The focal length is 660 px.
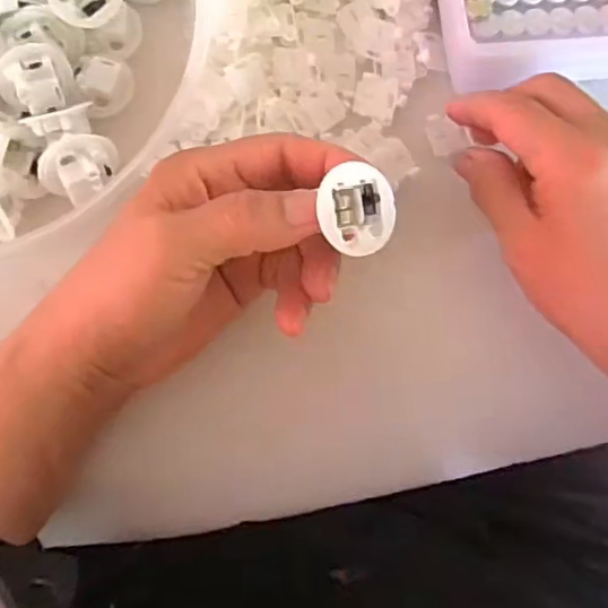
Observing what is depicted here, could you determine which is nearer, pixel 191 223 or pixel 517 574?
pixel 191 223

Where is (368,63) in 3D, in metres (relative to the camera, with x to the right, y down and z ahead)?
(0.032, -0.119, 0.314)

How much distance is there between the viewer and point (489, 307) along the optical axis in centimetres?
31.3

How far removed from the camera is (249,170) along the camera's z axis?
0.250 meters

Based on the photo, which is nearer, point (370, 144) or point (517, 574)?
point (370, 144)

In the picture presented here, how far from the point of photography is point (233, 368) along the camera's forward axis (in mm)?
310

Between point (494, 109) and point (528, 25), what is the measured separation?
54 mm

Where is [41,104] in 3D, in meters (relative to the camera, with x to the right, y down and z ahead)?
(-0.117, -0.089, 0.286)

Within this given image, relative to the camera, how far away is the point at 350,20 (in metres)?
0.311

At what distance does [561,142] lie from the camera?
0.787 feet

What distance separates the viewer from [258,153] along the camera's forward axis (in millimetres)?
249

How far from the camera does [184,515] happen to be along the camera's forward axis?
0.307m

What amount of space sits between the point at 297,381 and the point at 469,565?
0.173 metres

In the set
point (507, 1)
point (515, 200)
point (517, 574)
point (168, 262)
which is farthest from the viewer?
point (517, 574)

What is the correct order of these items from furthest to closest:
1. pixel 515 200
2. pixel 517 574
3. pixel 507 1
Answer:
pixel 517 574
pixel 507 1
pixel 515 200

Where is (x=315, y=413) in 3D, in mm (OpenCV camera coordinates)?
(5, 48, 317)

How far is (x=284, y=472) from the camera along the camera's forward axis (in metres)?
0.314

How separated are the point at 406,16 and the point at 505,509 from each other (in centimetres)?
28.7

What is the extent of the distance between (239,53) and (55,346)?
15.4 cm

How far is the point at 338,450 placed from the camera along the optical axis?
0.318 metres

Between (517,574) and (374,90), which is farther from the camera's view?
(517,574)

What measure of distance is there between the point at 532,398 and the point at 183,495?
0.160 meters

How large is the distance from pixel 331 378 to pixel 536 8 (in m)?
0.193
